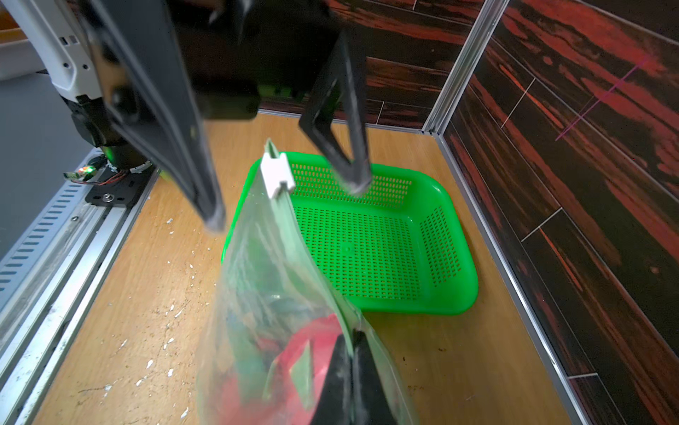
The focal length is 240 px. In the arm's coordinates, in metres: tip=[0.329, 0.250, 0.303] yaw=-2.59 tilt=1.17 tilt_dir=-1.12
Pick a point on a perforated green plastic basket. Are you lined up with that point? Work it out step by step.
Perforated green plastic basket: pixel (385, 241)
Spot straight below the gripper: (345, 346)
Offset right in the image ≈ 0.152 m
Offset up in the image ≈ 0.251 m
Image right, in the arm's axes = (cos(yaw), sin(yaw)) = (cos(-2.59), sin(-2.59)) = (-0.852, -0.524)
Image up, in the arm's axes = (-sin(yaw), cos(yaw)) = (0.524, -0.852)
Move = offset right × image right + offset up × image up = 0.152 × (-0.852, -0.524) + 0.251 × (0.524, -0.852) = (0.002, -0.293) m
Goal = tip + move = (0.329, 0.250) + (0.002, -0.293) = (0.331, -0.043) m
Distance to move = √(0.002² + (-0.293)²) = 0.293 m
Lined up (within 0.02 m)? 0.293 ≥ 0.02, so no
